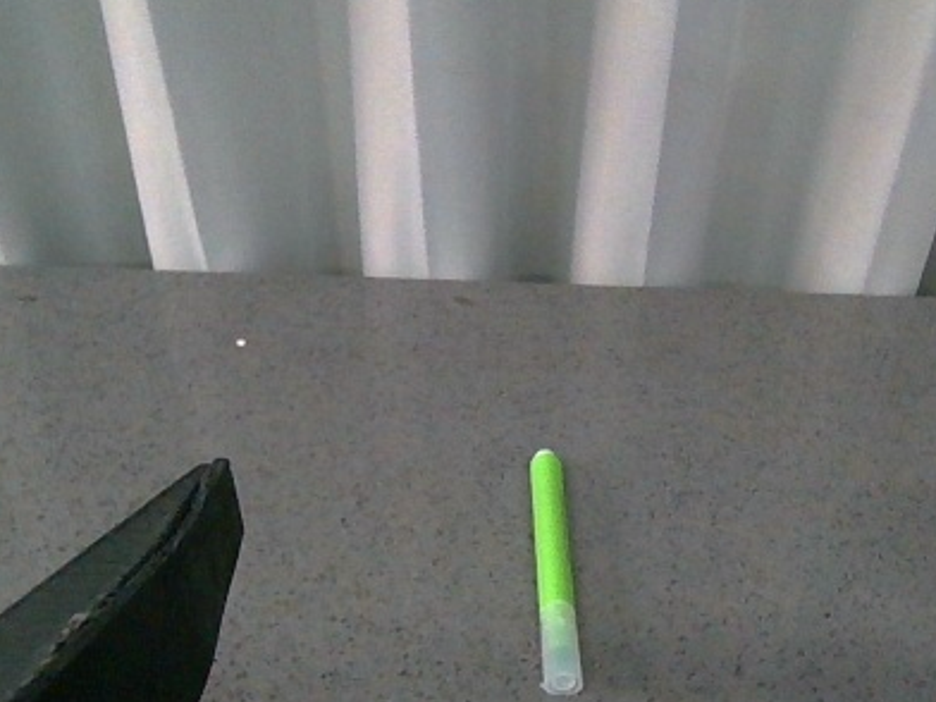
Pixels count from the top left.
camera range to the lime-green marker: 17.7 inches.
the lime-green marker up/down offset (gripper frame): Down 9.8 inches.
